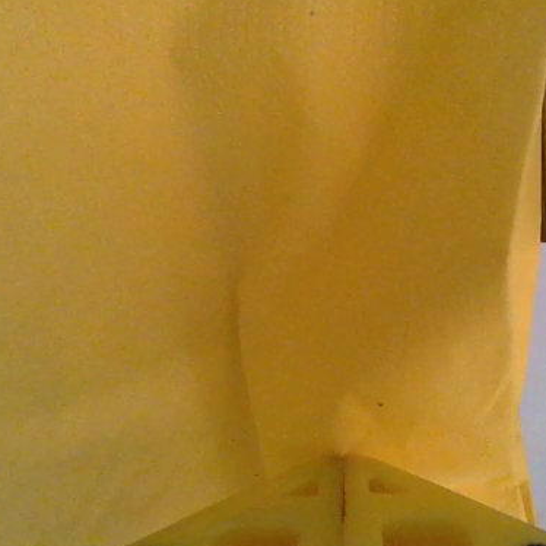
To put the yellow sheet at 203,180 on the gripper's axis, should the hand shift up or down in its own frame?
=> up
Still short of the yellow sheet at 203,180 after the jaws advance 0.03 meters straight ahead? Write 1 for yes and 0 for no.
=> 1
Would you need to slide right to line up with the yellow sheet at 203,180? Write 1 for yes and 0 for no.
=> 0
